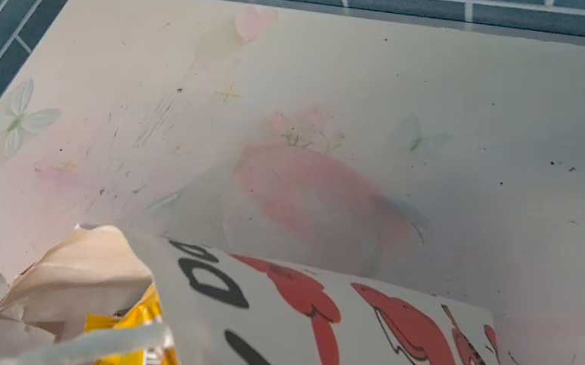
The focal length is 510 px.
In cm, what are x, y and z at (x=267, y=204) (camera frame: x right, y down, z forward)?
(-2.7, 1.8, 46.3)

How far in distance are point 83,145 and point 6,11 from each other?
10.89 inches

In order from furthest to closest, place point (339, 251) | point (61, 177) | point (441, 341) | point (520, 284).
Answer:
point (61, 177)
point (339, 251)
point (520, 284)
point (441, 341)

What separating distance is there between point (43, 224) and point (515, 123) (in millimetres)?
452

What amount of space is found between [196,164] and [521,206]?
0.899ft

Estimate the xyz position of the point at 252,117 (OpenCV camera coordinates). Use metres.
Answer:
(-0.043, -0.060, 0.508)

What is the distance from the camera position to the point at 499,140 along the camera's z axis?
44.2 centimetres

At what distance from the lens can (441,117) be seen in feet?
1.52

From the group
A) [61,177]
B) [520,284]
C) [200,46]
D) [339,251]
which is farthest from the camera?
[200,46]

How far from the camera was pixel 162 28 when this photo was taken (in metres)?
0.60

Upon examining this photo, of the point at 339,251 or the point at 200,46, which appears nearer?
the point at 339,251

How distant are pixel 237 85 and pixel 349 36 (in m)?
0.12

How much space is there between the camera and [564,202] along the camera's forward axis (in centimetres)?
41.1

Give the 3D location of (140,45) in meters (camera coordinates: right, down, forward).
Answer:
(-0.188, -0.157, 0.600)

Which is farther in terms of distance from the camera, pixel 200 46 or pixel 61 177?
pixel 200 46

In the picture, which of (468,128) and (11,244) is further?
(11,244)

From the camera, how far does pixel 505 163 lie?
0.43 meters

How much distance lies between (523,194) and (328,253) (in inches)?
5.81

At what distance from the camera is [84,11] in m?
0.66

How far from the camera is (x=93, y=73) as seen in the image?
1.965 ft

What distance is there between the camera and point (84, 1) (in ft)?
2.21

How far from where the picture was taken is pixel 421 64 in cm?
48.8

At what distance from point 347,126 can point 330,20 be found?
0.12 metres
